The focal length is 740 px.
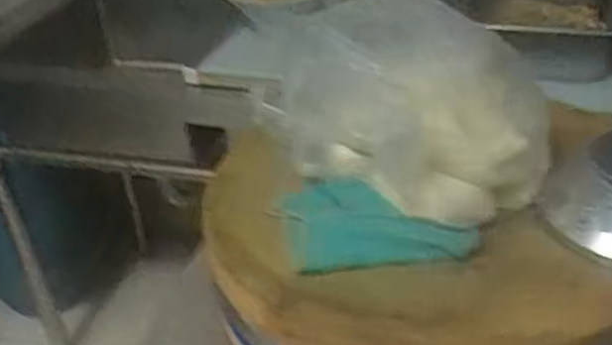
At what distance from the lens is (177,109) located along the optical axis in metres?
1.30

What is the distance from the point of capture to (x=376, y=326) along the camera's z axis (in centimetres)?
56.5

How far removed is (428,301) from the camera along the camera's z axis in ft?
1.92

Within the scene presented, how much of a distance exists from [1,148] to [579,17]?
3.694 feet

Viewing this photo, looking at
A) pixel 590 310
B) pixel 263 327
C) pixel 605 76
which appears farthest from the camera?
pixel 605 76

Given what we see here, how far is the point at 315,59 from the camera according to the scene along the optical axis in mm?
620

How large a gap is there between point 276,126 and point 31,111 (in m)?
0.83

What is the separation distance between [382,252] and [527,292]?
0.424 feet

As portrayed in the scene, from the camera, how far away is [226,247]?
0.68 m

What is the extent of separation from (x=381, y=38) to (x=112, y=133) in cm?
86.0

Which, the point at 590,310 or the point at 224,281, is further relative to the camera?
the point at 224,281

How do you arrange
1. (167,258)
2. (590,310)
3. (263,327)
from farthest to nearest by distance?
(167,258) → (263,327) → (590,310)

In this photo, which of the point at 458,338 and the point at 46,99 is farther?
the point at 46,99

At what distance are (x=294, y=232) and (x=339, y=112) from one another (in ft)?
0.40

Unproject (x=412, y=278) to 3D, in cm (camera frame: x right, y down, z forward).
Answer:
(8.9, 8.9, 61.5)

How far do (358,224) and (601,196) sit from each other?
21.6 cm

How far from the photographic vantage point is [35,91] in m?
1.46

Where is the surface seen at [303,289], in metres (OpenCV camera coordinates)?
(-0.002, 0.099, 0.623)

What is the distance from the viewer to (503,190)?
0.66 m

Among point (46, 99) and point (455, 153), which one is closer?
point (455, 153)

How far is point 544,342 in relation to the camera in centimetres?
54.0

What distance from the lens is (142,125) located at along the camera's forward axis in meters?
1.37

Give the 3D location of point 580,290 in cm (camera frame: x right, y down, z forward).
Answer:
(22.5, 9.7, 58.6)
